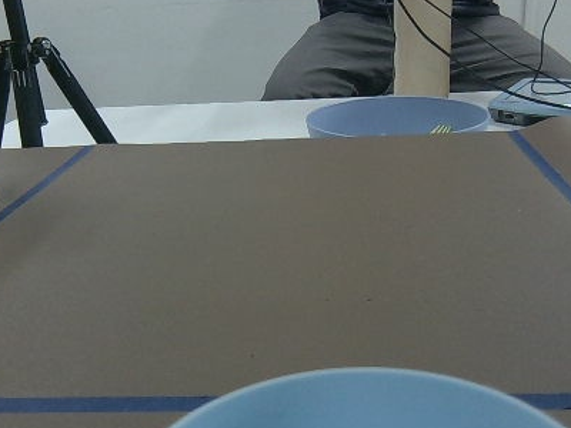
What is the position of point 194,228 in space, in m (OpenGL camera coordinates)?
(-0.060, -0.010, -0.439)

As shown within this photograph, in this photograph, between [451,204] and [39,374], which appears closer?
[39,374]

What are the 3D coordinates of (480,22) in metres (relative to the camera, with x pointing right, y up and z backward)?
(0.430, 0.424, -1.470)

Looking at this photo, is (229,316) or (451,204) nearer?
(229,316)

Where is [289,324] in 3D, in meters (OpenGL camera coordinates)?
(0.002, -0.053, -0.319)

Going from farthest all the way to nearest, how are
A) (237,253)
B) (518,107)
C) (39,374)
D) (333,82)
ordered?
(333,82), (518,107), (237,253), (39,374)

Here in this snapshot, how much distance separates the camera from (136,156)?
1.996 ft

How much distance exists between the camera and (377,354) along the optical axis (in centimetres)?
28.9

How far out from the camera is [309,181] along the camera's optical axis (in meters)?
0.515

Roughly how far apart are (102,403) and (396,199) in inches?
10.39

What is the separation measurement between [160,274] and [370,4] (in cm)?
124.3

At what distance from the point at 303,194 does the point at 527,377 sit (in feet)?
0.824

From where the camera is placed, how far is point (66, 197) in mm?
514

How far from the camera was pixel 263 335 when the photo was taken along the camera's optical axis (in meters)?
0.311

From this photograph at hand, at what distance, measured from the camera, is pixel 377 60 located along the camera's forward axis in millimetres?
1444

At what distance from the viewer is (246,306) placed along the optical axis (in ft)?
1.110

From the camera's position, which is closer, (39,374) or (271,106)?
(39,374)

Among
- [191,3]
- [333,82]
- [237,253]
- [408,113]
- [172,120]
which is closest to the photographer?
[237,253]

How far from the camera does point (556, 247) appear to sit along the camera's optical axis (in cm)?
37.9

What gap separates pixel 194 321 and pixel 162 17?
2.280 metres

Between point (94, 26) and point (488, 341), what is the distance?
7.934 ft

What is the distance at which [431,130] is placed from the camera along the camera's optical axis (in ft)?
2.581
